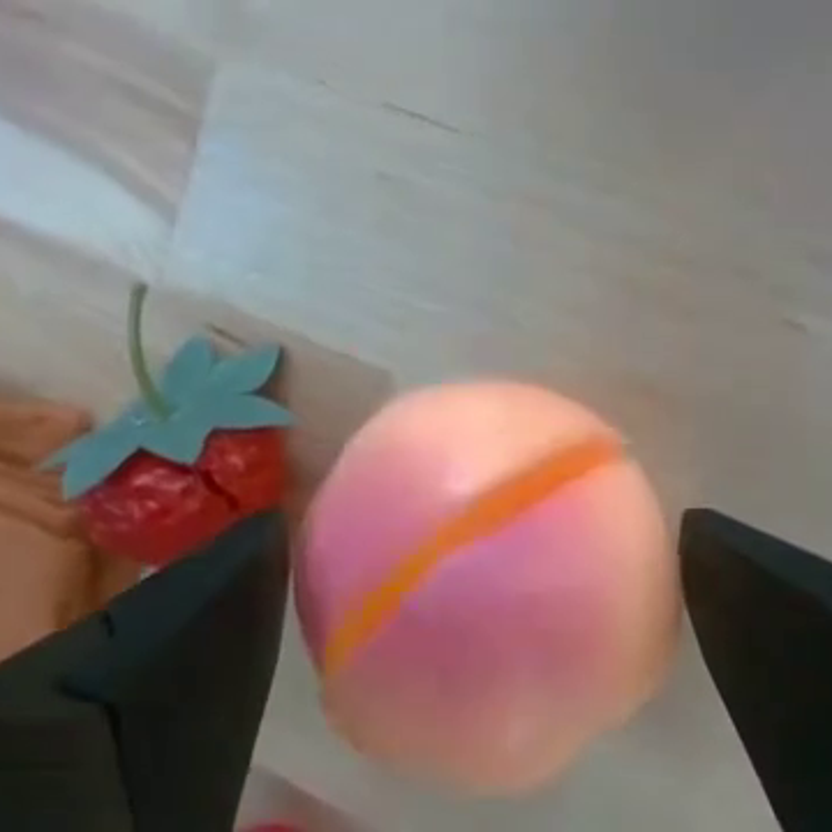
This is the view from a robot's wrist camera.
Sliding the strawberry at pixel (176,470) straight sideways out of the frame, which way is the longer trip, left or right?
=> right
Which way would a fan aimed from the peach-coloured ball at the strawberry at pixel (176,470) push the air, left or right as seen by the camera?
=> left
